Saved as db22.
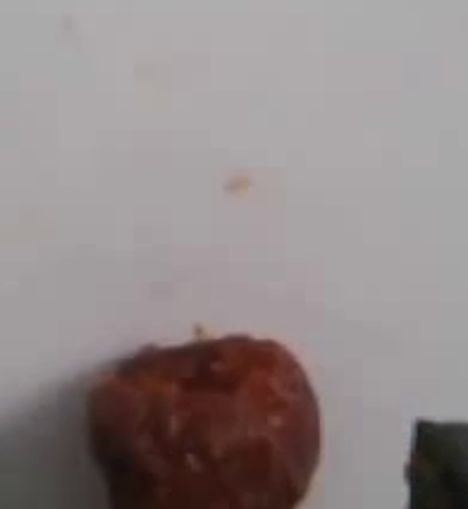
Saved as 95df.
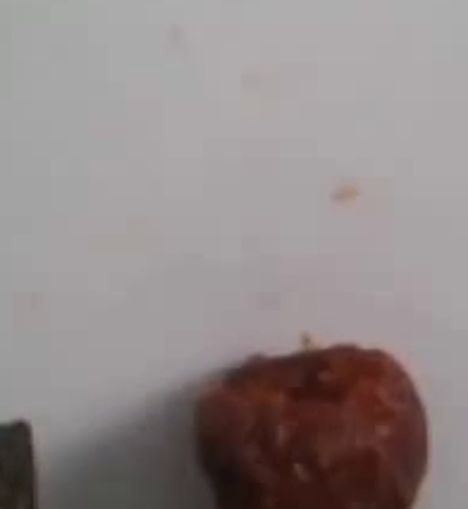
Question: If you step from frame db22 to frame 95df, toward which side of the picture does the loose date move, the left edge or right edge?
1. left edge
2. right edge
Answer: 2

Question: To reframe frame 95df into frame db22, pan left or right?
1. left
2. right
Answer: 2

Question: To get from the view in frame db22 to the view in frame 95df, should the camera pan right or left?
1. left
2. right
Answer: 1

